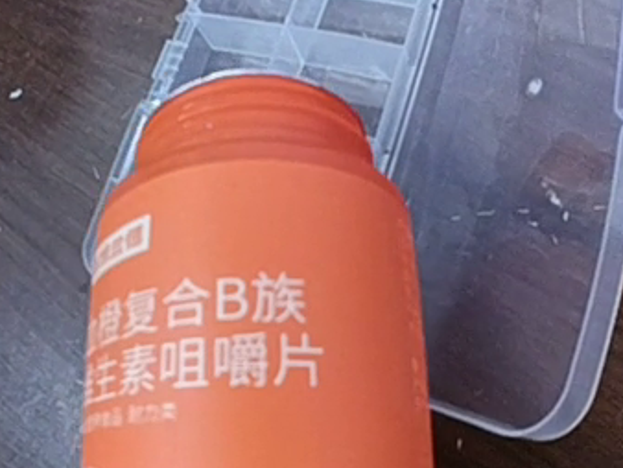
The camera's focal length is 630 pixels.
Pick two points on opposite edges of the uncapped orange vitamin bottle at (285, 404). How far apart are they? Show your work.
Physical size ≈ 4.6 cm
Edges: (85, 404), (428, 404)
Apparent size = 428 − 85 = 343 px
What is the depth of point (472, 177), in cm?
13.2
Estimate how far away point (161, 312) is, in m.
0.08
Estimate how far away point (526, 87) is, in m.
0.12
